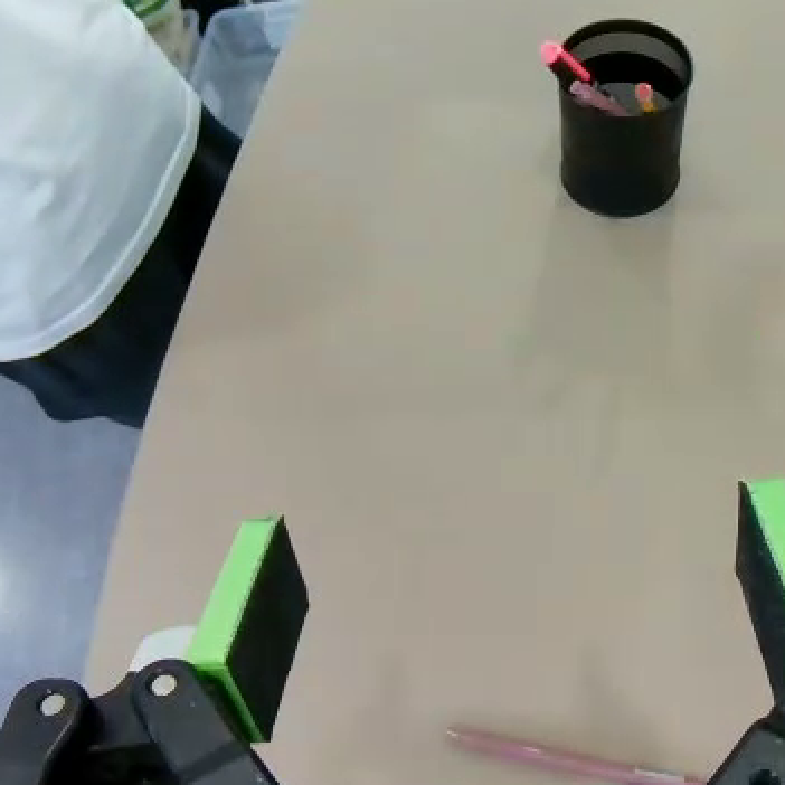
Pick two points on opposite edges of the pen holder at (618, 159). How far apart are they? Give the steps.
Real size ≈ 12.7 cm
Edge pixels: (609, 216), (634, 20)
Size in the image = √((634 - 609)² + (216 - 20)²) = 198 px
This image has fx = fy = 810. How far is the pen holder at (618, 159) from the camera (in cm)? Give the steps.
Distance = focal length × real size / size in the image = 810 × 12.7 / 198 = 52.0 cm
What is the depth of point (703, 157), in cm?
54.8
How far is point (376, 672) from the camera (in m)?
0.399
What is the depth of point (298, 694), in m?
0.395
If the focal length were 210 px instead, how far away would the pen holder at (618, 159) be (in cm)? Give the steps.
Distance = focal length × real size / size in the image = 210 × 12.7 / 198 = 13.5 cm
